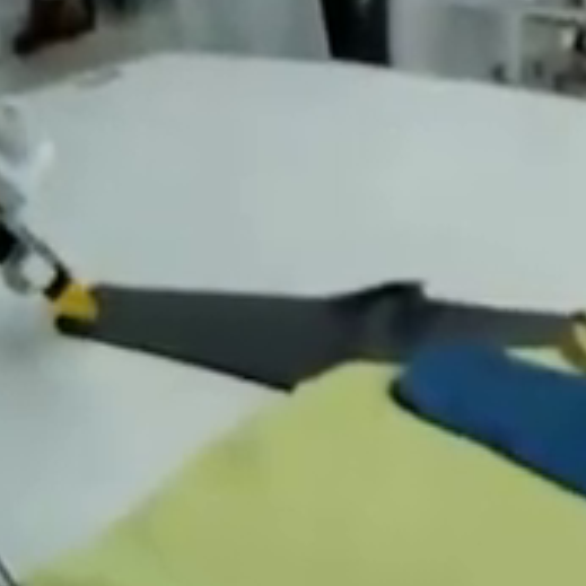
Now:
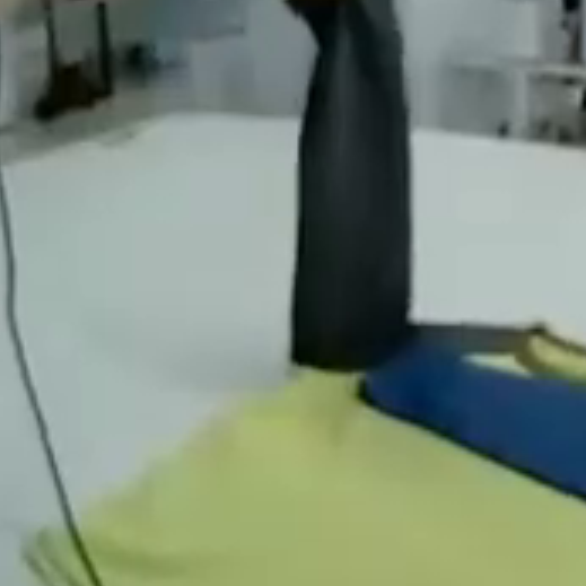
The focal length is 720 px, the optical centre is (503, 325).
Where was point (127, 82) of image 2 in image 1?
[109, 16]
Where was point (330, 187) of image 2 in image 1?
moved
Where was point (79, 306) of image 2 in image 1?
hidden
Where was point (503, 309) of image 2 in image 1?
[534, 292]
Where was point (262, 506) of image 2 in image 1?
[290, 538]
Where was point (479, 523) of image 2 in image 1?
[541, 560]
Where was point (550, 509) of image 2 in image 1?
out of view
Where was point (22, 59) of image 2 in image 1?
out of view
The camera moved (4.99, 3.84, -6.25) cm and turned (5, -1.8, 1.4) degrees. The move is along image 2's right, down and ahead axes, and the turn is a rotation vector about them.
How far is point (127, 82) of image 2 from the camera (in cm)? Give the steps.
Same point in image 1: (109, 16)
Lens distortion: too large to triangulate
Depth: about 534.5 cm
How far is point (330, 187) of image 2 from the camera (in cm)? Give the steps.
Same point in image 1: it moved, so can't triangulate
Depth: about 49.3 cm
